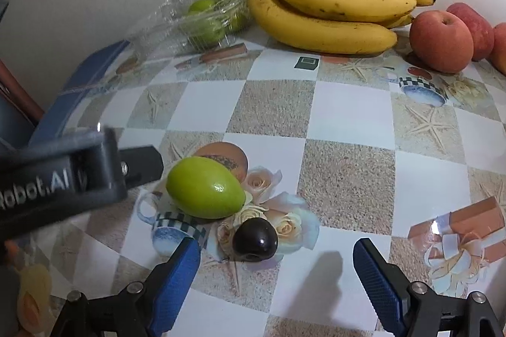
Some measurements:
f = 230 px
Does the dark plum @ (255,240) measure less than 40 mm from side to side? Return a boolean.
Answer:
true
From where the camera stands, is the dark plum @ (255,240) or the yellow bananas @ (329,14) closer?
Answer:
the dark plum
